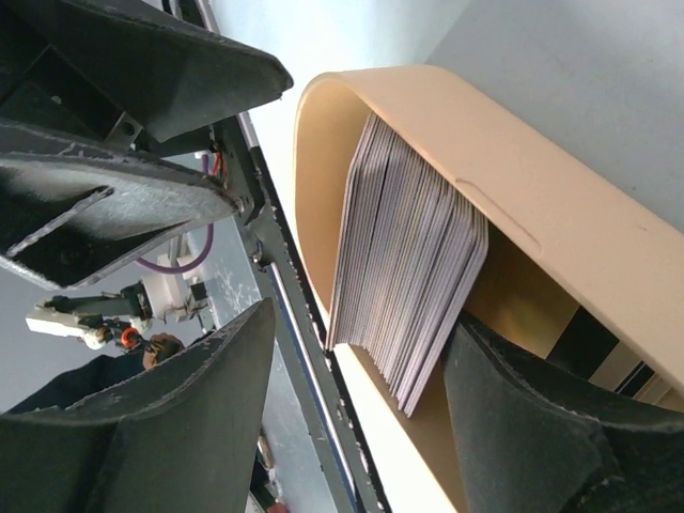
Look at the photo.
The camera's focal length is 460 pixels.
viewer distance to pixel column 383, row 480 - 32.4 centimeters
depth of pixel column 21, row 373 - 170.5 centimeters
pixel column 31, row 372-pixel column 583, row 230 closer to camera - pixel column 583, row 230
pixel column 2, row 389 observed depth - 165.5 centimeters
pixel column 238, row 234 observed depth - 47.8 centimeters
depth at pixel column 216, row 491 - 9.1 centimeters
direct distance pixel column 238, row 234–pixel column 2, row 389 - 167.6 centimeters
